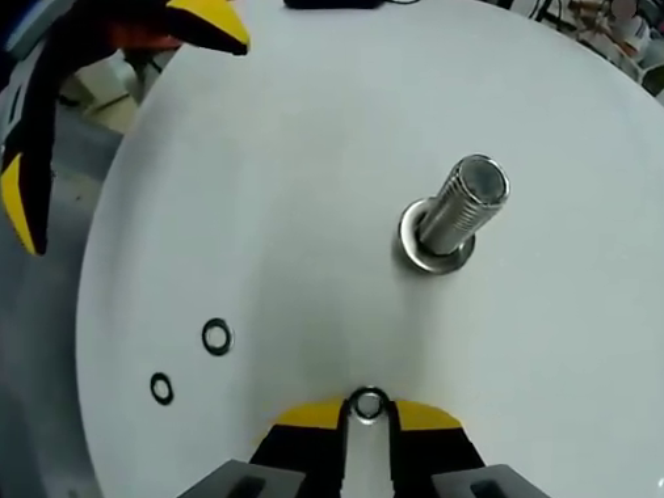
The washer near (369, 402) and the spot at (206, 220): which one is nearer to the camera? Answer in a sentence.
Weighing the washer near (369, 402) against the spot at (206, 220) for camera distance, the nearer is the washer near (369, 402).

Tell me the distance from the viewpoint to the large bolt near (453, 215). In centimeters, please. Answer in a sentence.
In camera coordinates, the large bolt near (453, 215) has a depth of 8.3cm.

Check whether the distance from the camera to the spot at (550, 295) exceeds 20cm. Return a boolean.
False

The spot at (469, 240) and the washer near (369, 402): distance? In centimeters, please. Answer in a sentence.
The spot at (469, 240) and the washer near (369, 402) are 8.8cm apart.

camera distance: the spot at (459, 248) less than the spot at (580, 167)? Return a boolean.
True

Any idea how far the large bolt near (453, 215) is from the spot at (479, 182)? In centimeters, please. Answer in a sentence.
Taking depth into account, the large bolt near (453, 215) and the spot at (479, 182) are 1.6cm apart.

